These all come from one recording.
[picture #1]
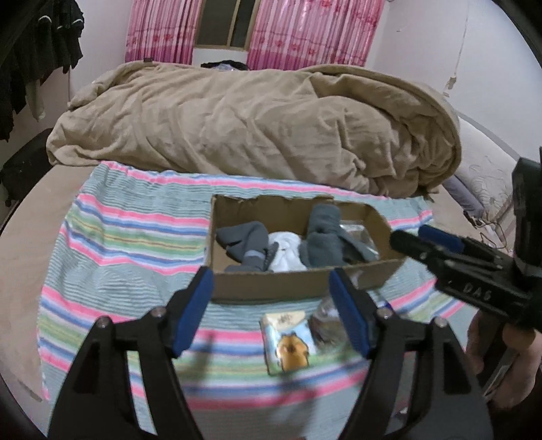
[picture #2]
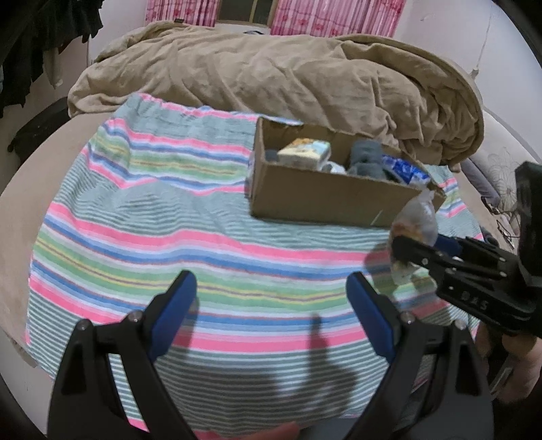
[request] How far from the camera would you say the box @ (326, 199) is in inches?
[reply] 7.5
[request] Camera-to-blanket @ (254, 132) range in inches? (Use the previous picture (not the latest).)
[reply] 15.3
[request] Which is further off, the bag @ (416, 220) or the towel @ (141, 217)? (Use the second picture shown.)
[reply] towel
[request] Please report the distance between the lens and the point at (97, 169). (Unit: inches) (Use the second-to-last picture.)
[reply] 10.1
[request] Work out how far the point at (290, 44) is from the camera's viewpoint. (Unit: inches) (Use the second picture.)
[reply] 16.9
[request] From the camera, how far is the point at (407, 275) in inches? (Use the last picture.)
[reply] 6.1
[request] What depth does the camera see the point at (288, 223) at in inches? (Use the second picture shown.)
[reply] 8.2
